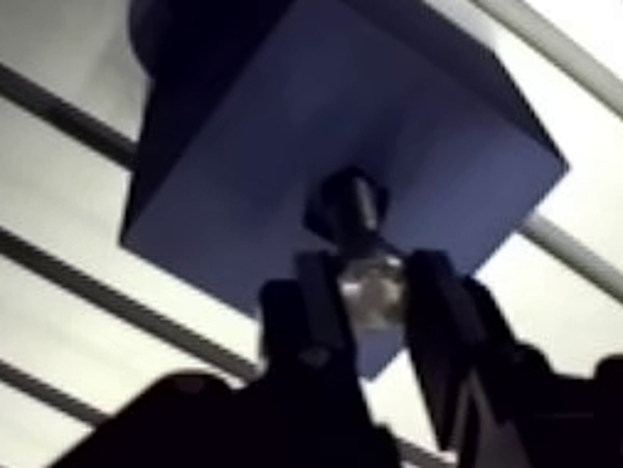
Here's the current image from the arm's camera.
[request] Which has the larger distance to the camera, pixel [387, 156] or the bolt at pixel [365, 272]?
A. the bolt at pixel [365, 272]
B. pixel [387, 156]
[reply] B
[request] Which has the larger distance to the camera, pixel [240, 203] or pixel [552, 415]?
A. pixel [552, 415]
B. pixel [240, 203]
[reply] B
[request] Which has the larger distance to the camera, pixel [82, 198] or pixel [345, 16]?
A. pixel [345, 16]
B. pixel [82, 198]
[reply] B
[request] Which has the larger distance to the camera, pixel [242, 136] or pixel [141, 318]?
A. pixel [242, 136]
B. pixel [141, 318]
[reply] B
